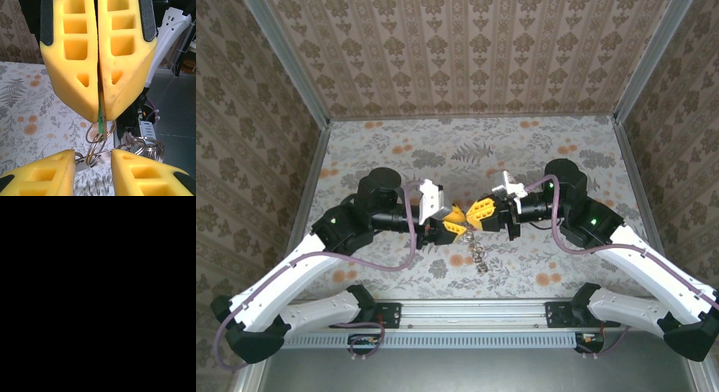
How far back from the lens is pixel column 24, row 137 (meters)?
0.457
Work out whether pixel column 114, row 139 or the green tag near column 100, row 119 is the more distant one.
pixel column 114, row 139
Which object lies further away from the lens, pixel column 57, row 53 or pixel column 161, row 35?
pixel column 161, row 35
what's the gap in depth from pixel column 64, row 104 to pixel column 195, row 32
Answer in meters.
0.085
